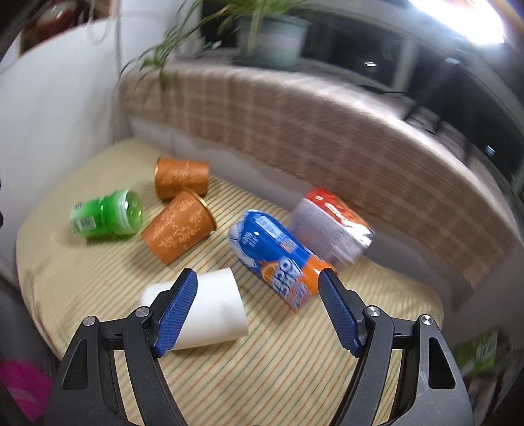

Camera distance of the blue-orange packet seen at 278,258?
about 7.9 inches
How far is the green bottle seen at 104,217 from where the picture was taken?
about 8.6 inches
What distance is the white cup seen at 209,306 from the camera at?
about 5.9 inches
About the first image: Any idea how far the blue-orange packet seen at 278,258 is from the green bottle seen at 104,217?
about 9.3 inches
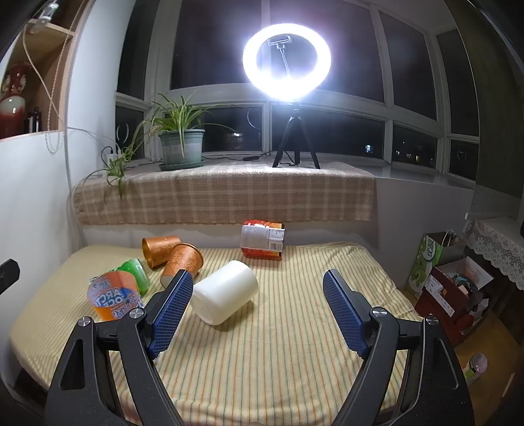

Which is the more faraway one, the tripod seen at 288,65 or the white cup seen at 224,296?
the tripod
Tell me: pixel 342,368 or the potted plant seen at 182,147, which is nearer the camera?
pixel 342,368
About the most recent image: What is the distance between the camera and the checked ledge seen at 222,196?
about 18.7 inches
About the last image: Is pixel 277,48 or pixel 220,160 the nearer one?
pixel 277,48
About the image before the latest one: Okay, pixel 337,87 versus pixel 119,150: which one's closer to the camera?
pixel 337,87
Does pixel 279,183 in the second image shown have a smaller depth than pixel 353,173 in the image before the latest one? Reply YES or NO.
NO
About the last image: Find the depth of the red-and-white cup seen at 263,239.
about 16.8 inches
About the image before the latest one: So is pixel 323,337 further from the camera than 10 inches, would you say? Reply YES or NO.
NO
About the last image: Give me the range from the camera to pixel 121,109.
about 28.2 inches
